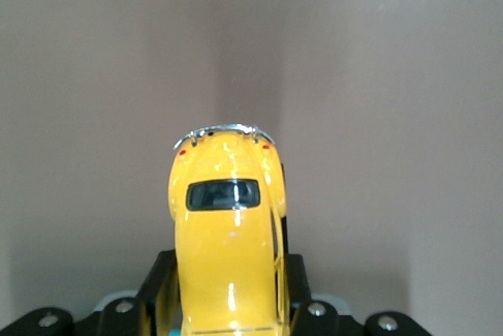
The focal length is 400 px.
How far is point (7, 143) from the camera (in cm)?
33.9
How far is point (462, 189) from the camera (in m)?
0.280
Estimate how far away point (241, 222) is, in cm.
14.2
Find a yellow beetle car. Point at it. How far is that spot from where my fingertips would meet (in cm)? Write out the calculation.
Where the fingertips would meet: pixel (233, 276), depth ≈ 16.4 cm
Yellow beetle car: pixel (226, 190), depth ≈ 14.4 cm
Forward = object depth − fingertip depth = 14.4 − 16.4 = -2.0 cm
Right of the fingertips ≈ -0.1 cm
Down from the fingertips ≈ -3.8 cm
Total distance = √(forward² + right² + down²) = √((-2.0)² + (-0.1)² + (-3.8)²) = 4.3 cm
